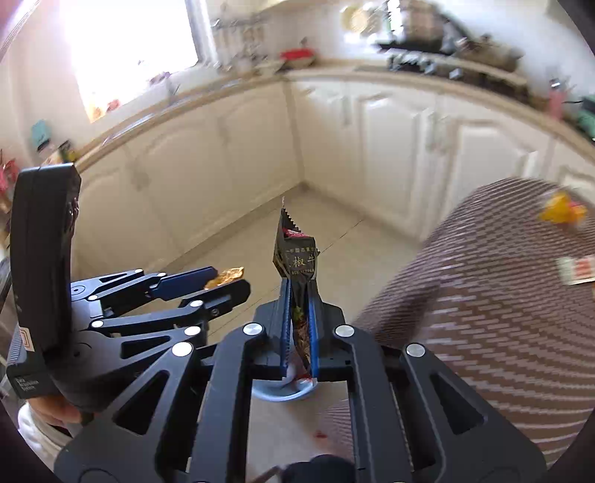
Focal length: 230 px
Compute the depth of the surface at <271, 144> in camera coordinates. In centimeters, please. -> 119.5cm.
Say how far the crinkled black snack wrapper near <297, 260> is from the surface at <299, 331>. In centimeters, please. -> 3.8cm.
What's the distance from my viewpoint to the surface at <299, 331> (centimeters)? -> 11.0cm.
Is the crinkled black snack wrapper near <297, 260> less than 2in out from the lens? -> Nope.
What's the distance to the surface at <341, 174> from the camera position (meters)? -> 1.167m.
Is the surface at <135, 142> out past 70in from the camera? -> Nope.
